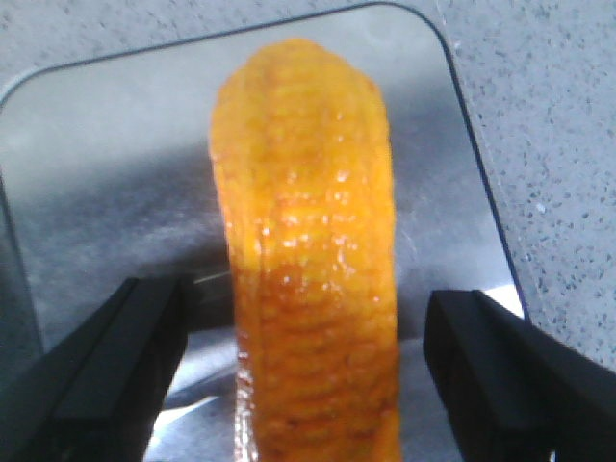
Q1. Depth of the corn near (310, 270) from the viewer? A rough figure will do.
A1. 9 cm, roughly.

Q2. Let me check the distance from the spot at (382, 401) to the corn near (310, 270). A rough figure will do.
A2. 3 cm

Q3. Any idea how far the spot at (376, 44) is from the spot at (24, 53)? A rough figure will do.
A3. Around 12 cm, point to point.

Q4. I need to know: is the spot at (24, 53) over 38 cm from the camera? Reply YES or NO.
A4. NO

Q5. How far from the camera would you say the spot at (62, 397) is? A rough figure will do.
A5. About 7 cm.

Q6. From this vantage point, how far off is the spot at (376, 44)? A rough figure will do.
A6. Approximately 15 cm.

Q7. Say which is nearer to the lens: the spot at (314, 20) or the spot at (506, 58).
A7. It looks like the spot at (314, 20) is nearer.

